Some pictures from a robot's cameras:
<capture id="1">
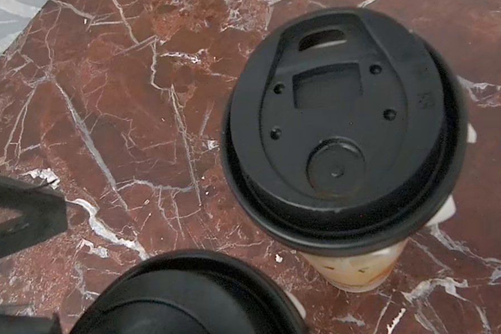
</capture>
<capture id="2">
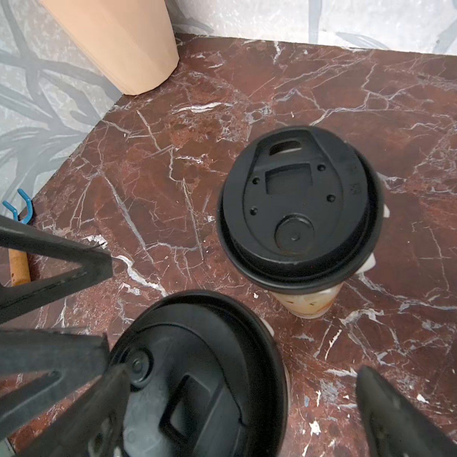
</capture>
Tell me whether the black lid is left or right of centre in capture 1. Right
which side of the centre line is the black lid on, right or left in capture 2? Right
